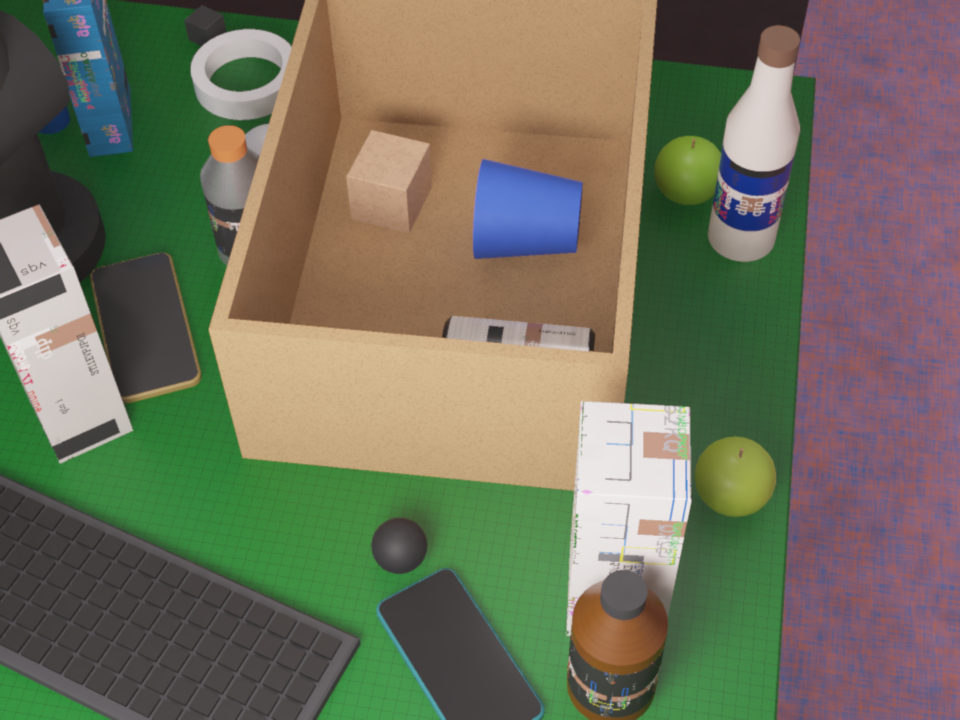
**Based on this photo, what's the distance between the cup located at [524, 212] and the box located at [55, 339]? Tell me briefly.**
That's roughly 40 cm.

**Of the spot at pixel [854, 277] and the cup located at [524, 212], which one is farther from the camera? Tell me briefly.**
Farther: the spot at pixel [854, 277]

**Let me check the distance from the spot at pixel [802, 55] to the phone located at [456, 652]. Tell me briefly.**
It's about 158 cm.

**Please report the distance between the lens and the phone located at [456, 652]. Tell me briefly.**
About 108 cm.

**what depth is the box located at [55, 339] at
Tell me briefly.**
The depth is 108 cm.

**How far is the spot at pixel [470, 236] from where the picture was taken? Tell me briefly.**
Roughly 132 cm from the viewpoint.

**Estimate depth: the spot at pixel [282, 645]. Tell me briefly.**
About 107 cm from the camera.

